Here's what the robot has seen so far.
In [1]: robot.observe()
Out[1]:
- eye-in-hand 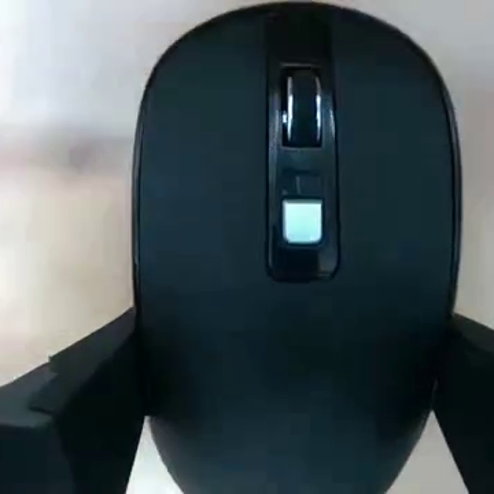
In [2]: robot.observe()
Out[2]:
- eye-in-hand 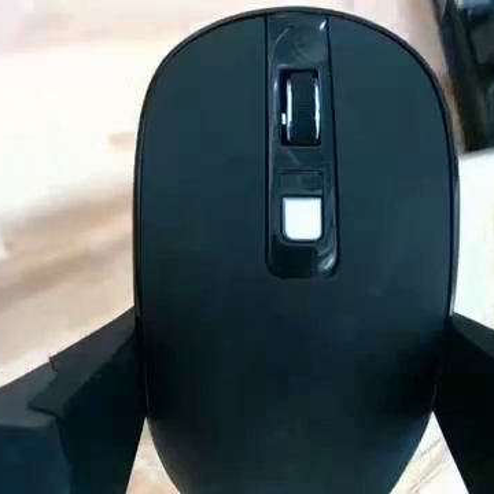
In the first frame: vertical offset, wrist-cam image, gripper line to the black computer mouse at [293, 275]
2.3 cm up
